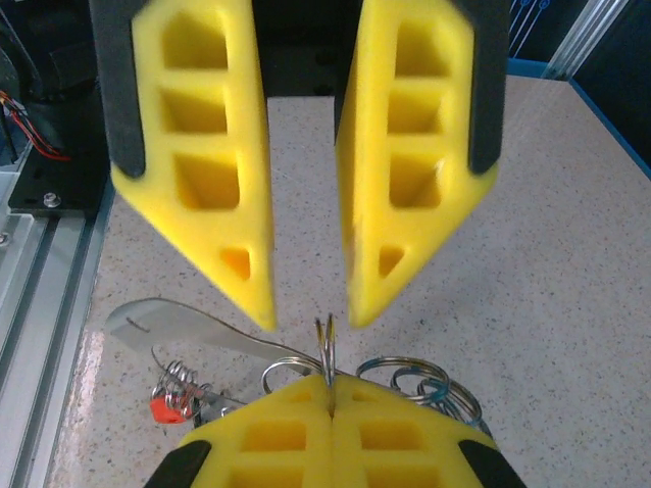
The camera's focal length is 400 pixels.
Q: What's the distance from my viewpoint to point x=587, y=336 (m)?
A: Approx. 0.386 m.
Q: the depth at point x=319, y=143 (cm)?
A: Approx. 48.8 cm.
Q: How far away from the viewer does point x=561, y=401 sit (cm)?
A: Approx. 33.9 cm.
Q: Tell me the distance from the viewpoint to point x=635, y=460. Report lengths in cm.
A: Approx. 31.9 cm.
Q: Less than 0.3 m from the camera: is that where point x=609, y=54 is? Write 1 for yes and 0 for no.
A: 0
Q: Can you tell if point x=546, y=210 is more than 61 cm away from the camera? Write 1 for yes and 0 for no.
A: 0
